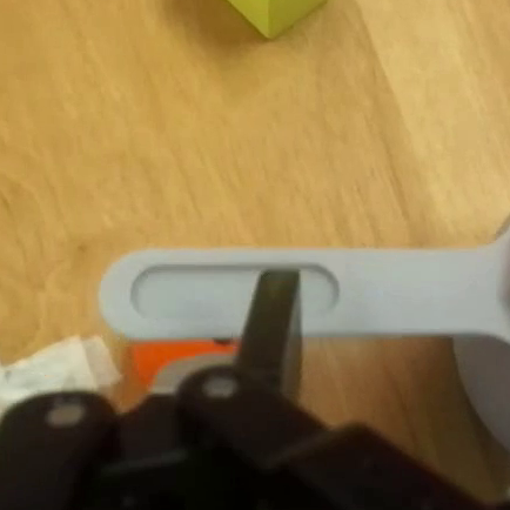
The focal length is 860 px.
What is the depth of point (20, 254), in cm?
21.9
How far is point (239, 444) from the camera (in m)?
0.102
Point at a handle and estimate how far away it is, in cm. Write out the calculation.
Pixel: (377, 292)
Edge pixels: (311, 249), (312, 337)
Size in the image = sqrt((312 - 311)^2 + (337 - 249)^2) = 88 px
Actual size ≈ 1.8 cm
Depth = focal length * actual size / size in the image = 860 * 1.8 / 88 = 17.6 cm
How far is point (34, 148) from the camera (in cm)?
23.1
